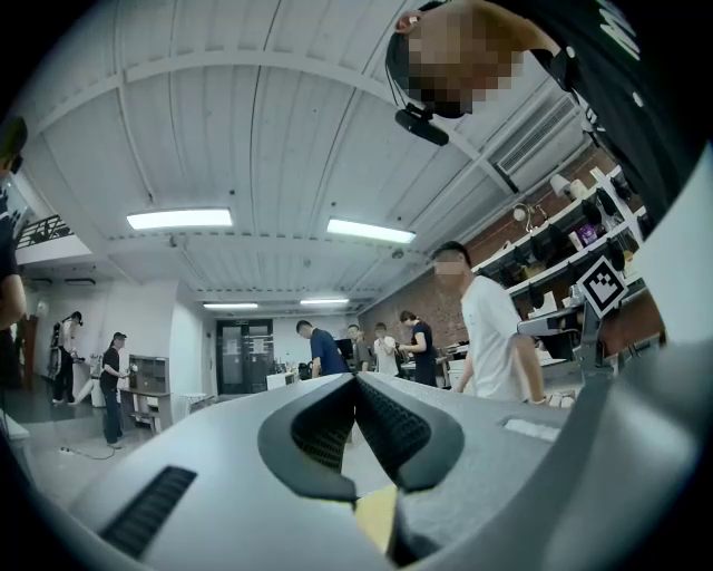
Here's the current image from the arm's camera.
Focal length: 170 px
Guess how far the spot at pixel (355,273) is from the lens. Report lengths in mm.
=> about 3867 mm
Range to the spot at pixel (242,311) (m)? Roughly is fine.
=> about 4.46 m
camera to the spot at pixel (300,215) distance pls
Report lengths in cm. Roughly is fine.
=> about 202 cm
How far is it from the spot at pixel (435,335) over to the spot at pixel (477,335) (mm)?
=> about 2819 mm
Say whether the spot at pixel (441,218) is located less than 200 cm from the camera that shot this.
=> no
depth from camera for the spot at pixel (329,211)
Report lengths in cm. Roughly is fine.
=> about 205 cm
